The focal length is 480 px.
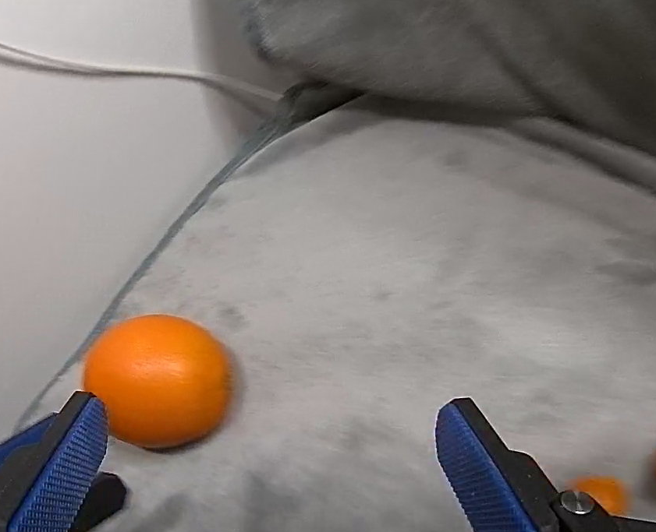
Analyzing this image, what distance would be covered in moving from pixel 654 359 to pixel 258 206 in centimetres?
23.1

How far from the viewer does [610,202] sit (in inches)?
7.79

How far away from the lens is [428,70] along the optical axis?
24.1cm

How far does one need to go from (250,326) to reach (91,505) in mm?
122

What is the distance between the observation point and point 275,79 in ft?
1.05

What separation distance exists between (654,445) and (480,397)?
0.07 m

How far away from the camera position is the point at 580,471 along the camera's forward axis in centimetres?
14.6

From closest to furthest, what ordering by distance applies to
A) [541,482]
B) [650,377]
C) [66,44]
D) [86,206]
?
[541,482] → [650,377] → [66,44] → [86,206]

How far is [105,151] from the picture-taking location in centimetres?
26.8

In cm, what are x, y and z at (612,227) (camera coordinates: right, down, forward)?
(13.1, -1.8, 19.1)

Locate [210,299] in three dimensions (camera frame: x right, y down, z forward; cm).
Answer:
(-6.6, 1.9, 26.5)

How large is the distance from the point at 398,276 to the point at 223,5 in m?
0.21

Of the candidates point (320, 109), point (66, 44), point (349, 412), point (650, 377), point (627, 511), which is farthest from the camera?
point (320, 109)

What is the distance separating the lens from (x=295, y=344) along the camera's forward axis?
0.23 meters

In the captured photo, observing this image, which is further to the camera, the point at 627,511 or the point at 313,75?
the point at 313,75

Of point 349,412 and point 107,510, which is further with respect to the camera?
point 349,412

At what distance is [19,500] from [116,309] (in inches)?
9.80

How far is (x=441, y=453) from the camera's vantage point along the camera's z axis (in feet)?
0.38

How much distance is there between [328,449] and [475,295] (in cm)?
9.1

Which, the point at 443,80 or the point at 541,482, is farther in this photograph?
the point at 443,80

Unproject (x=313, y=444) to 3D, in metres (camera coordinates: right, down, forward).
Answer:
(-0.005, 0.076, 0.194)

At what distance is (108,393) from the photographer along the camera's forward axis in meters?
0.19

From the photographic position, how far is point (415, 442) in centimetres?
17.9
